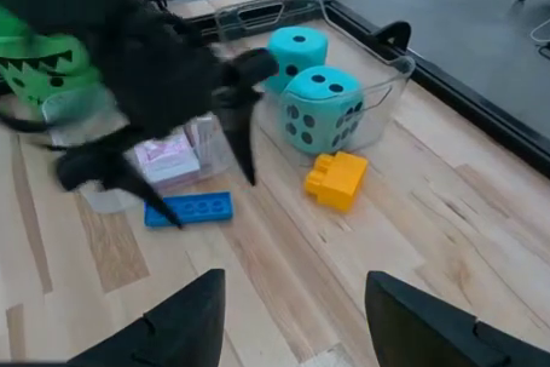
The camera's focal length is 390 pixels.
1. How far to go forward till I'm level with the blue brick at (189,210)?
31.9 cm ahead.
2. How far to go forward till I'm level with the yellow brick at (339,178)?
34.5 cm ahead.
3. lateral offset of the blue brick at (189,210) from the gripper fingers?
That's 8.9 cm to the left.
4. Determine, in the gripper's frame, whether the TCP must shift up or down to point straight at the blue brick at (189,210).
It's down in the gripper's frame.
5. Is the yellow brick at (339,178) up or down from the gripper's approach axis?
It's down.
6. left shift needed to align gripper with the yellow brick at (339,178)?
no
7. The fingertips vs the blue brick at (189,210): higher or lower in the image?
The fingertips are lower in the image.
